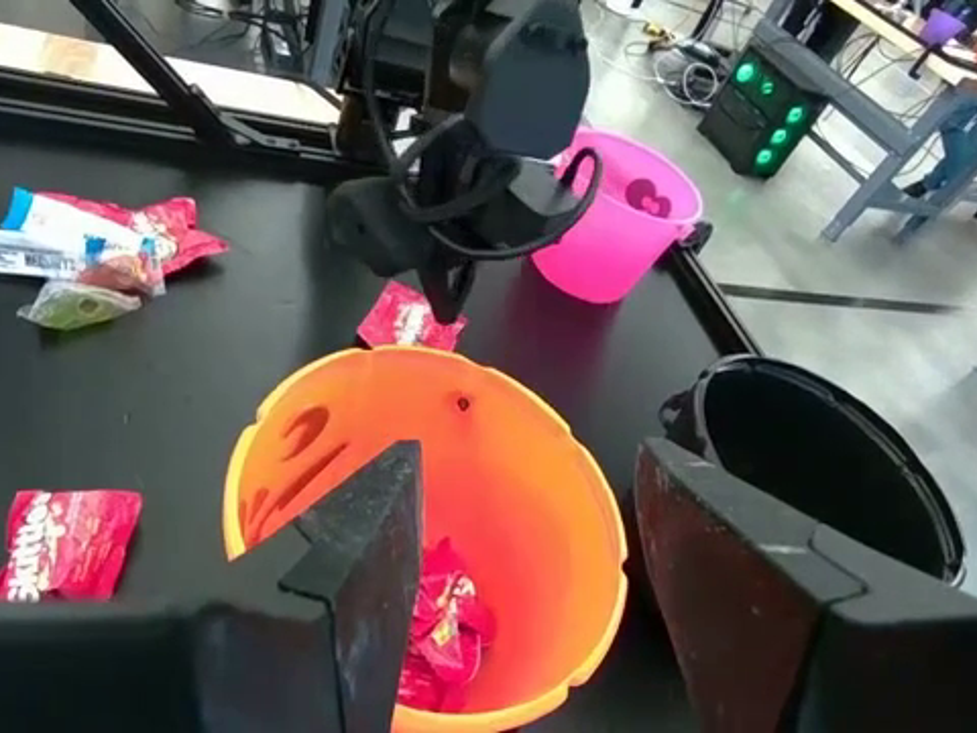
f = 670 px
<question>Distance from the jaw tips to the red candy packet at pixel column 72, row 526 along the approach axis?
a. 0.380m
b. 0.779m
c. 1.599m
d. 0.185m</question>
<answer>d. 0.185m</answer>
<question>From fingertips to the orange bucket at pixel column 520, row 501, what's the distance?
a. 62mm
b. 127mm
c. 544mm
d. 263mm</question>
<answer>d. 263mm</answer>
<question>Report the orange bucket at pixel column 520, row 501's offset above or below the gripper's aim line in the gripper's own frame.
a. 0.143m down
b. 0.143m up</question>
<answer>a. 0.143m down</answer>
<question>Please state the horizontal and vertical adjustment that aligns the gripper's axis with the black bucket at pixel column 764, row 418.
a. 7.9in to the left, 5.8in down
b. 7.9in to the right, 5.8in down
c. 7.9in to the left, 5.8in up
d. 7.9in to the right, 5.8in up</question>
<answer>b. 7.9in to the right, 5.8in down</answer>
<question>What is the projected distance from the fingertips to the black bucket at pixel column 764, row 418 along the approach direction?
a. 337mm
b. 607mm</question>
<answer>a. 337mm</answer>
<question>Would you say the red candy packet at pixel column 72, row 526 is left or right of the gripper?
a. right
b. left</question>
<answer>b. left</answer>
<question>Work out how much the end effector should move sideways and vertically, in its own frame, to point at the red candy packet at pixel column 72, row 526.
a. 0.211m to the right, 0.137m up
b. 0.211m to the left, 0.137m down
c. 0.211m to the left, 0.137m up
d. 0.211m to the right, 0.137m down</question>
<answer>b. 0.211m to the left, 0.137m down</answer>
